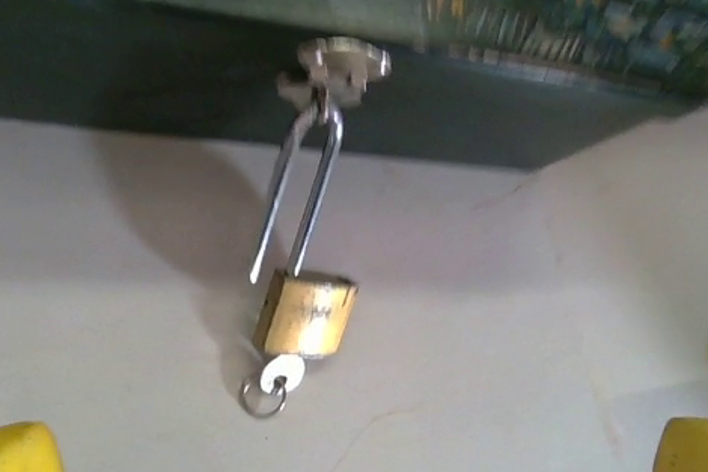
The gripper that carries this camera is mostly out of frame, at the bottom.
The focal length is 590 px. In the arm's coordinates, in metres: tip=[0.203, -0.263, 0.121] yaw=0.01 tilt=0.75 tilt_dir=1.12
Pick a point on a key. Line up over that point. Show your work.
Key: at (274, 383)
Going straight down, the gripper lands at: (230, 404)
Offset right in the image ≈ 0.015 m
Offset up in the image ≈ 0.007 m
Image right, in the arm's axes = (cos(yaw), sin(yaw)) = (cos(0.01), sin(0.01)) = (1.000, 0.010)
Image up, in the arm's axes = (-sin(yaw), cos(yaw)) = (-0.010, 1.000)
Move = offset right × image right + offset up × image up = 0.015 × (1.000, 0.010) + 0.007 × (-0.010, 1.000) = (0.015, 0.007) m
New position = tip + move = (0.203, -0.263) + (0.015, 0.007) = (0.218, -0.256) m
Distance to move = √(0.015² + 0.007²) = 0.017 m
Already lined up (within 0.02 m)? 0.017 < 0.02, so yes
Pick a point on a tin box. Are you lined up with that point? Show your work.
Tin box: at (91, 52)
Going straight down, the gripper lands at: (230, 404)
Offset right in the image ≈ -0.047 m
Offset up in the image ≈ 0.087 m
Image right, in the arm's axes = (cos(yaw), sin(yaw)) = (cos(0.01), sin(0.01)) = (1.000, 0.010)
Image up, in the arm's axes = (-sin(yaw), cos(yaw)) = (-0.010, 1.000)
Move = offset right × image right + offset up × image up = -0.047 × (1.000, 0.010) + 0.087 × (-0.010, 1.000) = (-0.048, 0.087) m
New position = tip + move = (0.203, -0.263) + (-0.048, 0.087) = (0.155, -0.176) m
Distance to move = √((-0.048)² + 0.087²) = 0.099 m
Lined up (within 0.02 m)? 0.099 ≥ 0.02, so no
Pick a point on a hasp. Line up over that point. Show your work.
Hasp: at (335, 59)
Going straight down, the gripper lands at: (230, 404)
Offset right in the image ≈ 0.009 m
Offset up in the image ≈ 0.085 m
Image right, in the arm's axes = (cos(yaw), sin(yaw)) = (cos(0.01), sin(0.01)) = (1.000, 0.010)
Image up, in the arm's axes = (-sin(yaw), cos(yaw)) = (-0.010, 1.000)
Move = offset right × image right + offset up × image up = 0.009 × (1.000, 0.010) + 0.085 × (-0.010, 1.000) = (0.008, 0.085) m
New position = tip + move = (0.203, -0.263) + (0.008, 0.085) = (0.211, -0.178) m
Distance to move = √(0.008² + 0.085²) = 0.085 m
Already lined up (within 0.02 m)? 0.085 ≥ 0.02, so no
